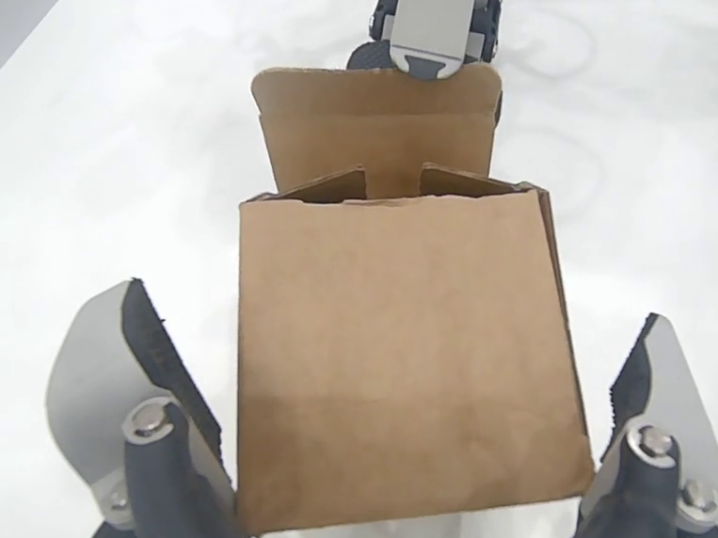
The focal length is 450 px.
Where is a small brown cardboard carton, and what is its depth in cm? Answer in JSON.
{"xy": [405, 363], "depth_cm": 11.0}
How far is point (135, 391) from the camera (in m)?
0.081
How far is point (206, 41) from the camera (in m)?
0.278
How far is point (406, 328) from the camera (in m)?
0.113
